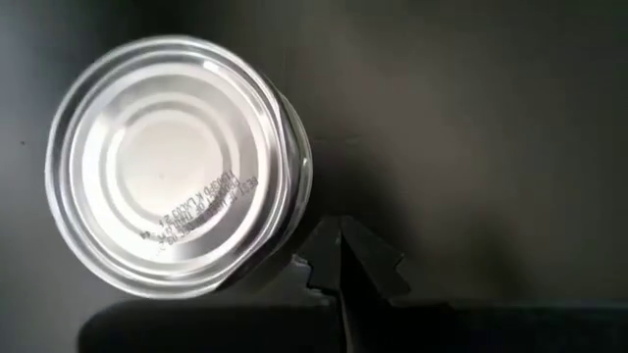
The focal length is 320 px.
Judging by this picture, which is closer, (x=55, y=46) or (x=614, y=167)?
(x=614, y=167)

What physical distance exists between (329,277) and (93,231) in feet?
0.288

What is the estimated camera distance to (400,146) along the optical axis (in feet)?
0.407

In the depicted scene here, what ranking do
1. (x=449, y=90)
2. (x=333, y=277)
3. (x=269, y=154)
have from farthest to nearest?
1. (x=449, y=90)
2. (x=269, y=154)
3. (x=333, y=277)

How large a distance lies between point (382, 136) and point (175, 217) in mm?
81

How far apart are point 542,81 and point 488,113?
0.87 inches

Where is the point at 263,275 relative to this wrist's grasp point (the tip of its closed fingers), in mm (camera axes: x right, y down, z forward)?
(-30, 19, 12)

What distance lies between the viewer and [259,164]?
0.331 ft

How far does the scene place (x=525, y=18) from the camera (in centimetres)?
11.7

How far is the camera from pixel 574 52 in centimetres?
11.5

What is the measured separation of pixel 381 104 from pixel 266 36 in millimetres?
56

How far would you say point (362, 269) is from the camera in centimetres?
7.1

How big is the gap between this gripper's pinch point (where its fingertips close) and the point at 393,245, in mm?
27

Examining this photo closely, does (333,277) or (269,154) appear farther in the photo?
(269,154)

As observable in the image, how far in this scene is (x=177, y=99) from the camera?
103 millimetres

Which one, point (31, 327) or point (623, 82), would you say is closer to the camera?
point (623, 82)

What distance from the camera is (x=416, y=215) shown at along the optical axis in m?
0.123

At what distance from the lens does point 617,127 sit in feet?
0.371

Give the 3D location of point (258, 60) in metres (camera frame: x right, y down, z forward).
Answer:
(-0.023, -0.049, 0.132)

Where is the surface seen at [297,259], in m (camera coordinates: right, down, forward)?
(-0.004, 0.019, 0.072)

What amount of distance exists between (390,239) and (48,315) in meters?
0.161

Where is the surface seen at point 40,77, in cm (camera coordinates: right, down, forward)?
(-12.8, -4.7, 14.6)

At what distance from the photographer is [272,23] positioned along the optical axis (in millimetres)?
131

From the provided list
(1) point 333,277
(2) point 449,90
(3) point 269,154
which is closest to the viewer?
(1) point 333,277

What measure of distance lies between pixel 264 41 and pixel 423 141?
0.254 ft

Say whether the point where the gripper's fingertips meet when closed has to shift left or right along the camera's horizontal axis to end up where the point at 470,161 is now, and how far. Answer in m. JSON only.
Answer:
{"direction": "right", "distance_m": 0.050}

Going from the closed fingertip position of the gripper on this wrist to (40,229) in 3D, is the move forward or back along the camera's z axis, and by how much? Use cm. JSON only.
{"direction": "forward", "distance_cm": 3.7}
